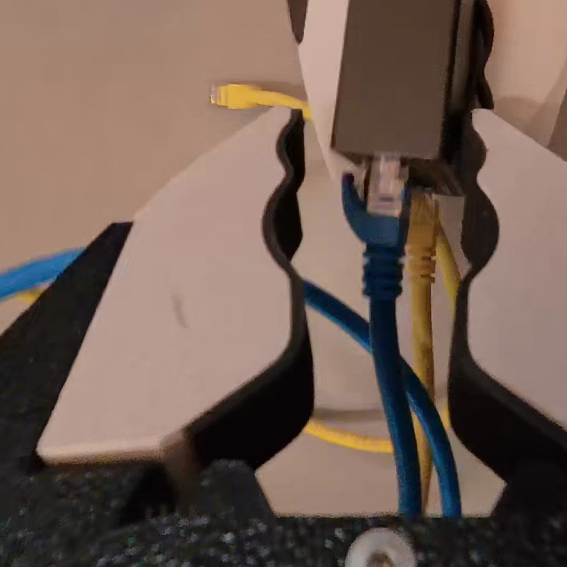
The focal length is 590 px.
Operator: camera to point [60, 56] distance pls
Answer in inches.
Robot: approx. 12.4 inches
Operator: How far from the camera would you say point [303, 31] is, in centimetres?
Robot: approx. 16.2 centimetres
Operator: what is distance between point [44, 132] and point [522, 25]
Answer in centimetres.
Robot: approx. 26.2 centimetres
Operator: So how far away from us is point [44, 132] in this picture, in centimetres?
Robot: approx. 32.4 centimetres
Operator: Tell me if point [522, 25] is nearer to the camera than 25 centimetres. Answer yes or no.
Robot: yes
